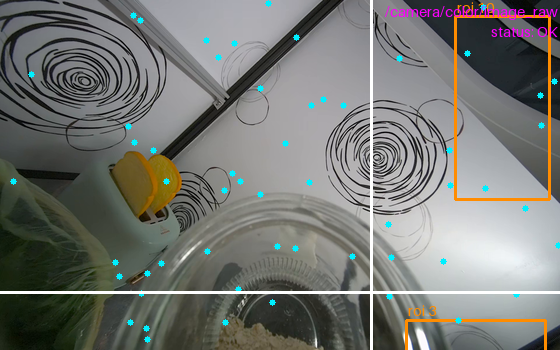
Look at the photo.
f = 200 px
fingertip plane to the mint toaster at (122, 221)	0.237 meters.
